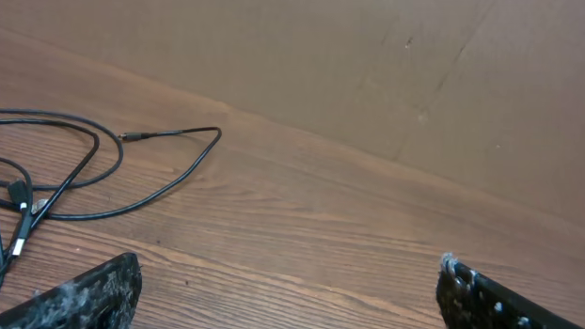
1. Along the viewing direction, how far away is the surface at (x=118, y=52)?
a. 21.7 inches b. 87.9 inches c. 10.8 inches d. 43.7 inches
a.
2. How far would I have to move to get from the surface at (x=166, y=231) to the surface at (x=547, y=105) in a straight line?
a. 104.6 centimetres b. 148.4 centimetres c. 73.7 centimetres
c.
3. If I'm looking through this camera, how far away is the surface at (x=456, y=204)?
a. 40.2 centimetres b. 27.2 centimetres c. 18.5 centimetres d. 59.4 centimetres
d.
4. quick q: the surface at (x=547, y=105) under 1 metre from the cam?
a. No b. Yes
b.
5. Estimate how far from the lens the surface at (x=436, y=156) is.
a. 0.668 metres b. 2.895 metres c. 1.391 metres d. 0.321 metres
a.
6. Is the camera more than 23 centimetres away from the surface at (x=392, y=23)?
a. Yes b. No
a.
